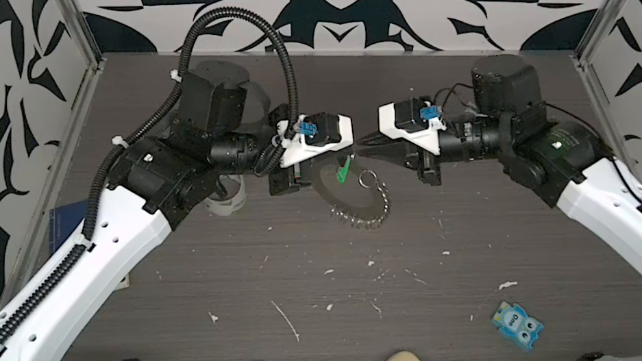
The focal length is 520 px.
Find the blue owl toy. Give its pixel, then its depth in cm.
(512, 320), 83.1 cm
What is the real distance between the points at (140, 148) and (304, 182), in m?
0.183
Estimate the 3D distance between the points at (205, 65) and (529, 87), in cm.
34.6
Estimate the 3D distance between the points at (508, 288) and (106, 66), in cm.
97.4
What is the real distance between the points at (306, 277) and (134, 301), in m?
0.300
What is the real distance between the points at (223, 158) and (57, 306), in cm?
20.8
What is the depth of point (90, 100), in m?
1.185
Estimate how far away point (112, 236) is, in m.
0.453
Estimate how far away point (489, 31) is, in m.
1.238
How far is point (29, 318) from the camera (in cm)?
41.4
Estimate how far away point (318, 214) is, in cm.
79.2
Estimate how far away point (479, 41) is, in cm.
125.8
